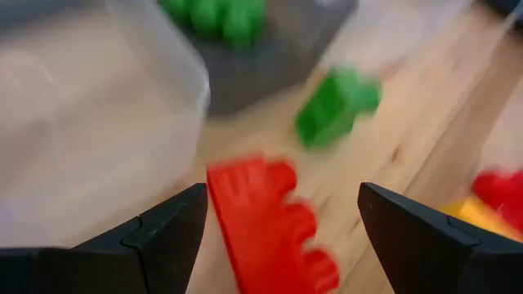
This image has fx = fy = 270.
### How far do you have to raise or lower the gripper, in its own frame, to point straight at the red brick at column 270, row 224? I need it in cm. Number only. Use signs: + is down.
3.9

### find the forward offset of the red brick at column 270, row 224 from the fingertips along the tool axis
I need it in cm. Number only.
3.4

